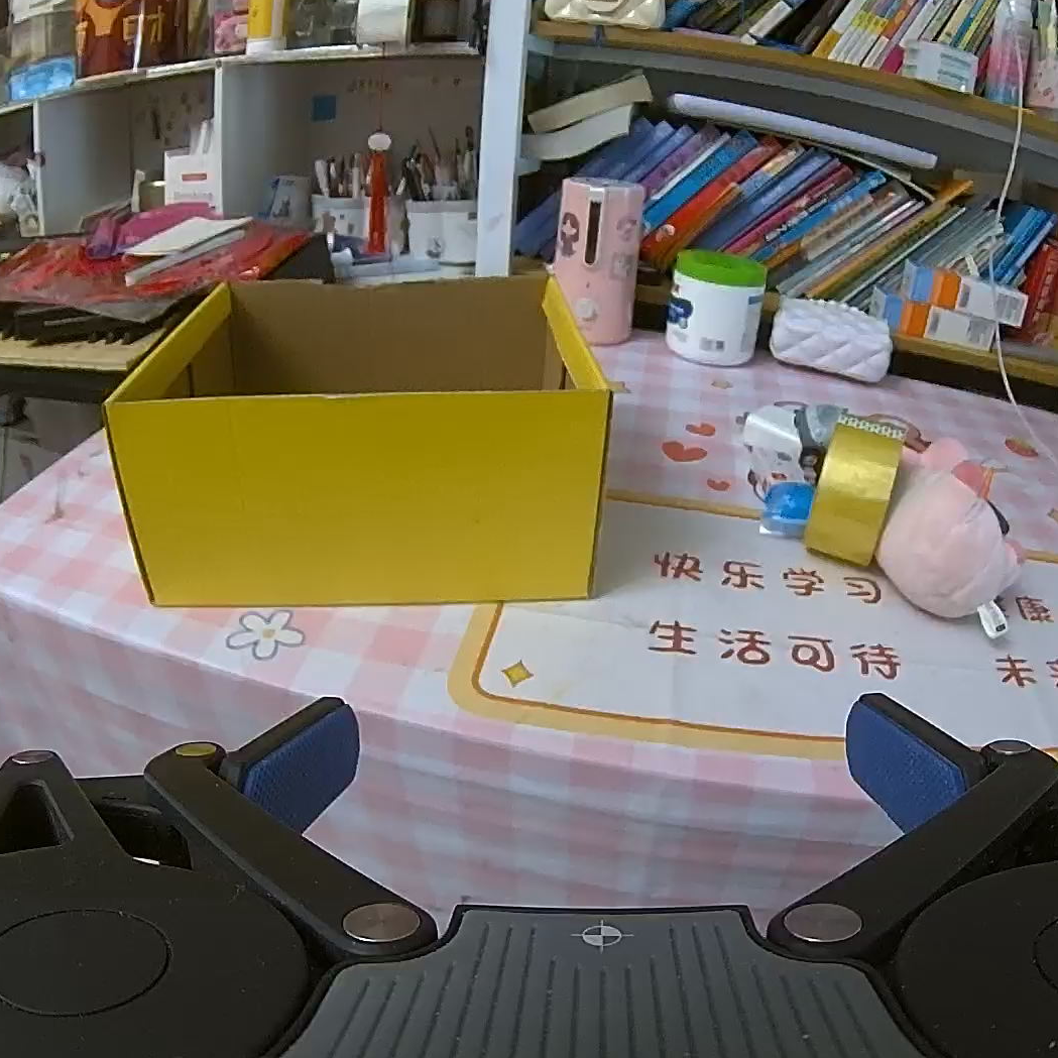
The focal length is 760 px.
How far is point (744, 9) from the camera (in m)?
0.71
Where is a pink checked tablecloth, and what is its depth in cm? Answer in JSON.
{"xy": [399, 732], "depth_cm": 32.7}
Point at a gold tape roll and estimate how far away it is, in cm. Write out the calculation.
Location: (855, 486)
Opposite edges: (836, 560), (873, 422)
Apparent span = sqrt((873 - 836)^2 + (560 - 422)^2) = 143 px
Physical span ≈ 8.8 cm
Distance from the camera = focal length * physical span / apparent span = 760 * 8.8 / 143 = 46.8 cm
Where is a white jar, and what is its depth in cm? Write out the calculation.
Location: (713, 309)
Opposite edges: (668, 302), (761, 317)
Apparent span = sqrt((761 - 668)^2 + (317 - 302)^2) = 94 px
Physical span ≈ 9.5 cm
Distance from the camera = focal length * physical span / apparent span = 760 * 9.5 / 94 = 76.8 cm
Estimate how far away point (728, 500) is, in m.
0.53
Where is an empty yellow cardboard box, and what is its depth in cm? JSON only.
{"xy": [361, 470], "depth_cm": 34.2}
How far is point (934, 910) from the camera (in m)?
0.06
